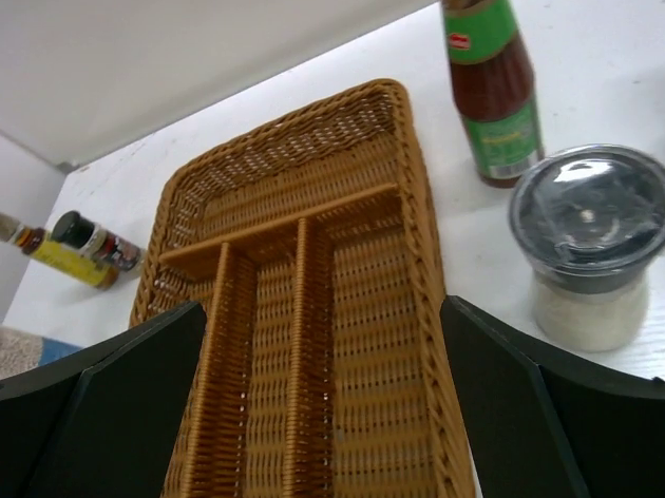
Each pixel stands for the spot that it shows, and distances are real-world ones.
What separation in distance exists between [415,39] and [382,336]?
0.354 meters

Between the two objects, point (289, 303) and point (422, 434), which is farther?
point (289, 303)

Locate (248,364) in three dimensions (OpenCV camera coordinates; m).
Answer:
(-0.074, 0.102, 0.367)

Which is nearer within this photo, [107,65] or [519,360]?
[519,360]

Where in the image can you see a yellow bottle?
(59, 261)

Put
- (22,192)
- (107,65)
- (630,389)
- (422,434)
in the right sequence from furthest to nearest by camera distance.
(22,192), (107,65), (422,434), (630,389)

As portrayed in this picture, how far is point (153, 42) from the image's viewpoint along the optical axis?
23.05 inches

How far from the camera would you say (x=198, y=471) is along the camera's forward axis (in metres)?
0.292

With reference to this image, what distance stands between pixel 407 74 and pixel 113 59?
1.450ft

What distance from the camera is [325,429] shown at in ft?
0.969

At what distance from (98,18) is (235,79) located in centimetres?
19.1

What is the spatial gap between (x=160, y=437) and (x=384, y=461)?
20.6cm

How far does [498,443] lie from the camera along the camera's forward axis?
9.6cm

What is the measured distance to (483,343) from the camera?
0.105 m

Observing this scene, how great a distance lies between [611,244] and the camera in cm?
16.2

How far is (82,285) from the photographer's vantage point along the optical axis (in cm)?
58.6

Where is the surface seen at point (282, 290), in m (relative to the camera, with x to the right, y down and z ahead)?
(-0.047, 0.039, 0.391)

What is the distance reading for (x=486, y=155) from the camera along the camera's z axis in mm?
306
